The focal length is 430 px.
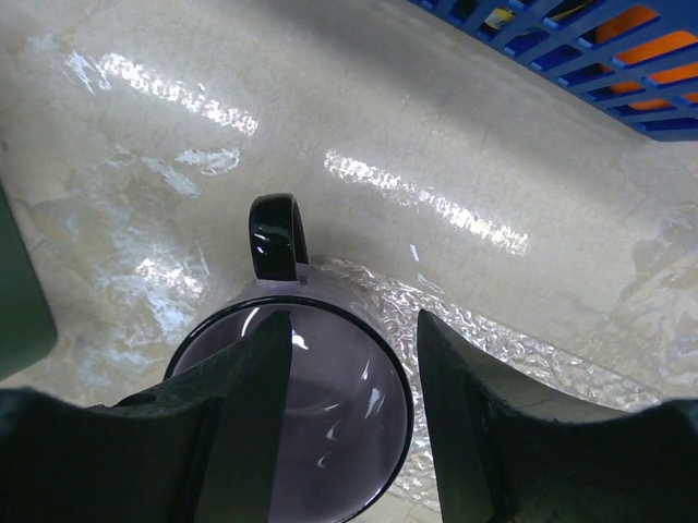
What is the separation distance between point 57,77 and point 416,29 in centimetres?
18.4

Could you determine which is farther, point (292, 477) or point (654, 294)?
point (654, 294)

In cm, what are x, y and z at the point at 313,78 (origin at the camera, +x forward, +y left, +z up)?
(21.8, 2.2, 9.7)

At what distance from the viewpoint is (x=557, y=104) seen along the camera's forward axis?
222mm

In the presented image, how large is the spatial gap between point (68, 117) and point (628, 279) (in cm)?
31.2

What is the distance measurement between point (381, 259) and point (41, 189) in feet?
0.600

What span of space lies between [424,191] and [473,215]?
0.029m

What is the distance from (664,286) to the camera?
0.779ft

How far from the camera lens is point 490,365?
9.4cm

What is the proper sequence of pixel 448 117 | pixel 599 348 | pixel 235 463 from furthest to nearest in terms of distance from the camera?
pixel 599 348
pixel 448 117
pixel 235 463

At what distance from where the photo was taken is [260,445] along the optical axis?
3.95 inches

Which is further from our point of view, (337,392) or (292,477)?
(337,392)

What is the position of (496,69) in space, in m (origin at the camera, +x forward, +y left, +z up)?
(0.219, -0.071, 0.102)

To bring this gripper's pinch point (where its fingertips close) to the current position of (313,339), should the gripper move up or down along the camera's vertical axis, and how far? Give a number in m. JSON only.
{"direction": "down", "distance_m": 0.020}

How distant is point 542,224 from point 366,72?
123mm

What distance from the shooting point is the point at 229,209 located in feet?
0.743

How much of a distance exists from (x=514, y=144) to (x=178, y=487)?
219 millimetres

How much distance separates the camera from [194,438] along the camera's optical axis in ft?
0.200

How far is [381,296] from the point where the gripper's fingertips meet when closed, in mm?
86

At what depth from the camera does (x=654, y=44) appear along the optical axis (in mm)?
147

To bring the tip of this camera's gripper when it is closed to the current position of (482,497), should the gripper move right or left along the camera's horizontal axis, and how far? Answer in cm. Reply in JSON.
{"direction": "right", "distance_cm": 2.3}

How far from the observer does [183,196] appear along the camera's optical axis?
225 millimetres

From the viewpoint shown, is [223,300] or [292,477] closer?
[292,477]

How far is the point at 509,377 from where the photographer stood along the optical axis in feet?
0.283

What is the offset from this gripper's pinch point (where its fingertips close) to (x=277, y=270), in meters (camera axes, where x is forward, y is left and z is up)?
(0.001, 0.027, 0.017)

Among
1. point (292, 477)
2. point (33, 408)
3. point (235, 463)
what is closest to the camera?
point (33, 408)

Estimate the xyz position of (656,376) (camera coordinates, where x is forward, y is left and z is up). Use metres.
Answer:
(0.245, -0.173, -0.063)
